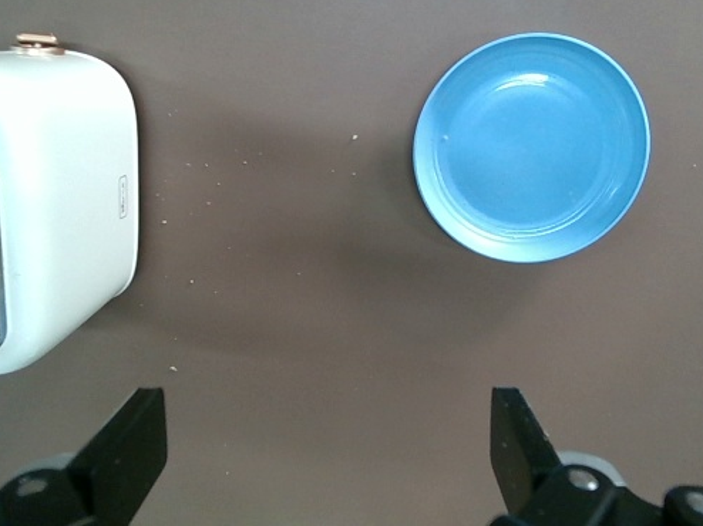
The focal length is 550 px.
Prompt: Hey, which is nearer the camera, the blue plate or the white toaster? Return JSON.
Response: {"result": "white toaster"}

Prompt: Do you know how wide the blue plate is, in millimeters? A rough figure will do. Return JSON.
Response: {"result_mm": 198}

